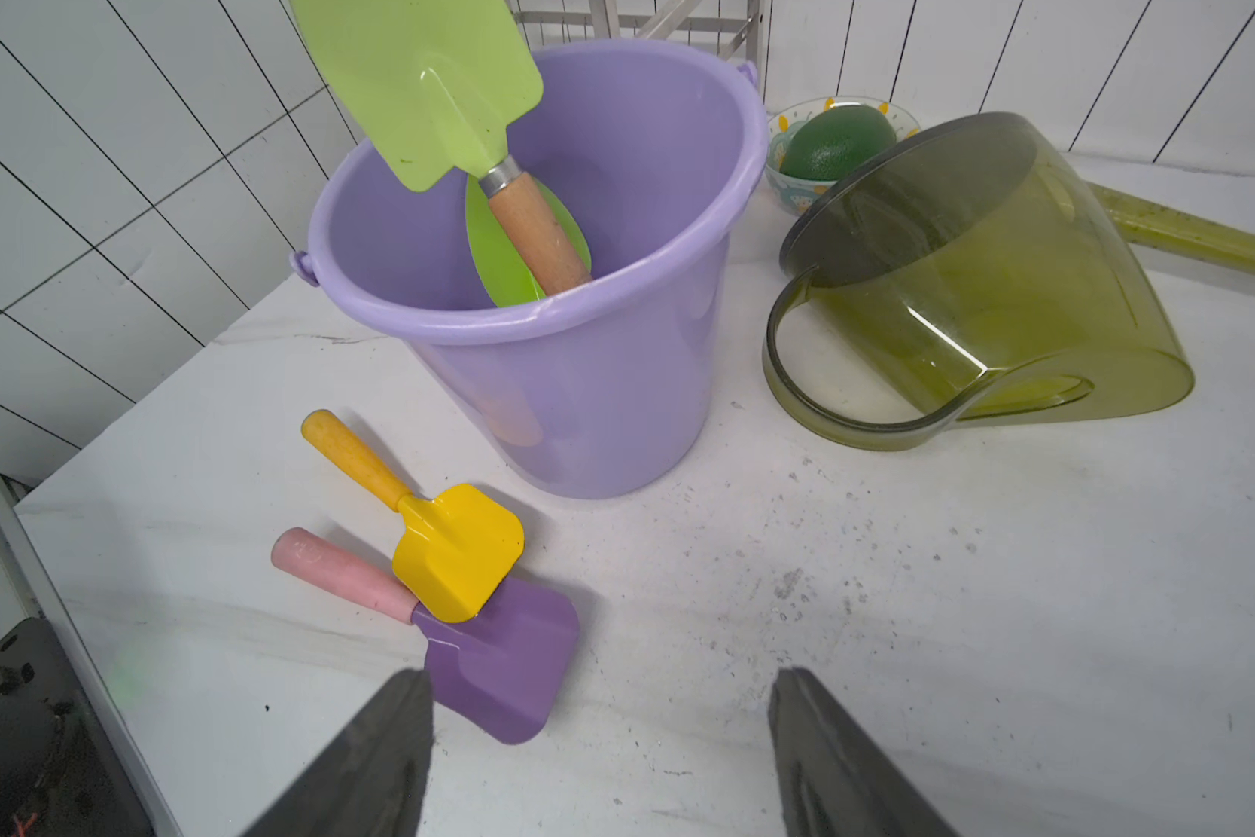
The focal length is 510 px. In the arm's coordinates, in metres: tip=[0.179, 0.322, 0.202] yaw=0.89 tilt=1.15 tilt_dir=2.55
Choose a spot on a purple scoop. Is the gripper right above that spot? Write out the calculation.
Purple scoop: pixel (499, 658)
Spot straight below the gripper: (677, 786)
Error right in the picture ~ -0.090 m
Error up in the picture ~ 0.052 m
Picture right, in the arm's axes = (cos(yaw), sin(yaw)) = (cos(0.89), sin(0.89)) = (0.629, 0.777)
Picture up, in the arm's axes = (-sin(yaw), cos(yaw)) = (-0.777, 0.629)
Move = error right * picture right + error up * picture up = -0.090 * (0.629, 0.777) + 0.052 * (-0.777, 0.629) = (-0.097, -0.037) m
Goal = tip + move = (0.179, 0.322) + (-0.097, -0.037) = (0.082, 0.285) m
Length of the move = sqrt((-0.097)**2 + (-0.037)**2) = 0.104 m
Lined up (within 0.02 m)? 0.104 >= 0.02, so no
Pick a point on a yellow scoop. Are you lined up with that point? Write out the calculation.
Yellow scoop: pixel (459, 548)
Spot straight below the gripper: (677, 786)
Error right in the picture ~ -0.127 m
Error up in the picture ~ 0.115 m
Picture right, in the arm's axes = (cos(yaw), sin(yaw)) = (cos(0.89), sin(0.89)) = (0.629, 0.777)
Picture up, in the arm's axes = (-sin(yaw), cos(yaw)) = (-0.777, 0.629)
Move = error right * picture right + error up * picture up = -0.127 * (0.629, 0.777) + 0.115 * (-0.777, 0.629) = (-0.169, -0.026) m
Goal = tip + move = (0.179, 0.322) + (-0.169, -0.026) = (0.010, 0.296) m
Length of the move = sqrt((-0.169)**2 + (-0.026)**2) = 0.171 m
Lined up (within 0.02 m)? 0.171 >= 0.02, so no
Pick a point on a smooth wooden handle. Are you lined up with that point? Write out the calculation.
Smooth wooden handle: pixel (324, 429)
Spot straight below the gripper: (677, 786)
Error right in the picture ~ -0.234 m
Error up in the picture ~ 0.195 m
Picture right, in the arm's axes = (cos(yaw), sin(yaw)) = (cos(0.89), sin(0.89)) = (0.629, 0.777)
Picture up, in the arm's axes = (-sin(yaw), cos(yaw)) = (-0.777, 0.629)
Move = error right * picture right + error up * picture up = -0.234 * (0.629, 0.777) + 0.195 * (-0.777, 0.629) = (-0.299, -0.059) m
Goal = tip + move = (0.179, 0.322) + (-0.299, -0.059) = (-0.120, 0.263) m
Length of the move = sqrt((-0.299)**2 + (-0.059)**2) = 0.305 m
Lined up (within 0.02 m)? 0.305 >= 0.02, so no
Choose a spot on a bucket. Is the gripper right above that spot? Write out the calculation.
Bucket: pixel (580, 376)
Spot straight below the gripper: (677, 786)
Error right in the picture ~ -0.021 m
Error up in the picture ~ 0.121 m
Picture right, in the arm's axes = (cos(yaw), sin(yaw)) = (cos(0.89), sin(0.89)) = (0.629, 0.777)
Picture up, in the arm's axes = (-sin(yaw), cos(yaw)) = (-0.777, 0.629)
Move = error right * picture right + error up * picture up = -0.021 * (0.629, 0.777) + 0.121 * (-0.777, 0.629) = (-0.107, 0.060) m
Goal = tip + move = (0.179, 0.322) + (-0.107, 0.060) = (0.072, 0.382) m
Length of the move = sqrt((-0.107)**2 + 0.060**2) = 0.123 m
Lined up (within 0.02 m)? 0.123 >= 0.02, so no
